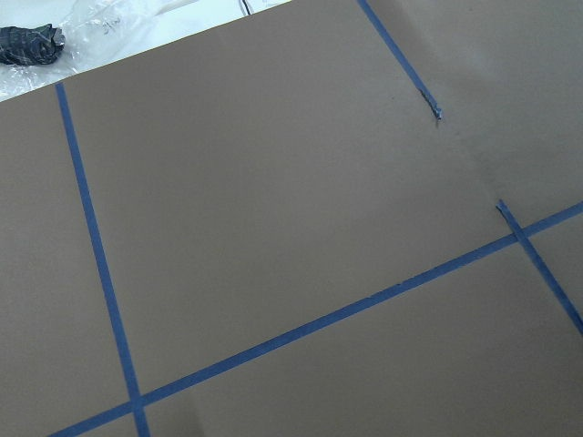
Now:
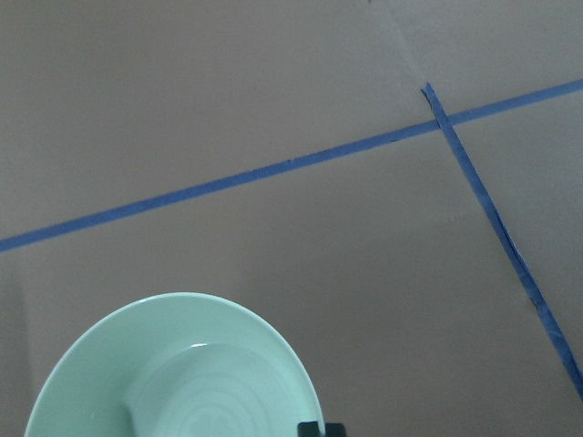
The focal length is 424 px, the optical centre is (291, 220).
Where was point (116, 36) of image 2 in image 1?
[194, 141]
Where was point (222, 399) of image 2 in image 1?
out of view
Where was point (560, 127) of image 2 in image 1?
out of view
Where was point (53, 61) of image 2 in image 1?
[139, 168]
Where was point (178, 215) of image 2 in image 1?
[281, 316]
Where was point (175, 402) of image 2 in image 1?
out of view
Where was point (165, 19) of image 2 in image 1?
[237, 121]
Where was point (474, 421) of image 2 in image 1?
out of view
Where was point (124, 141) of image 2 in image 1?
[220, 246]
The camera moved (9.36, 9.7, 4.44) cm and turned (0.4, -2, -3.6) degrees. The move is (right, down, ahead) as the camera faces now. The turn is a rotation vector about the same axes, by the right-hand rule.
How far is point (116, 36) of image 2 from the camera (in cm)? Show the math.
Same point in image 1: (194, 141)
Lens distortion: small
Without the rotation = (194, 141) rotated by (-0.4, 2, 3.6) degrees = (215, 139)
Disparity in y = 139 − 36 = 103 px
Pixels from centre = 139 − 220 = -81 px
Depth = (focal length × move down − pixels from centre × move ahead) / disparity = (424 × 9.7 − (-81) × 4.44) / 103 = (4112.8 − (-359.64)) / 103 = 4472.44 / 103 = 43.4 cm
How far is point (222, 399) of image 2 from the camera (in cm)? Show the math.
Same point in image 1: out of view, so can't triangulate
Estimated depth ≈ 21.4 cm
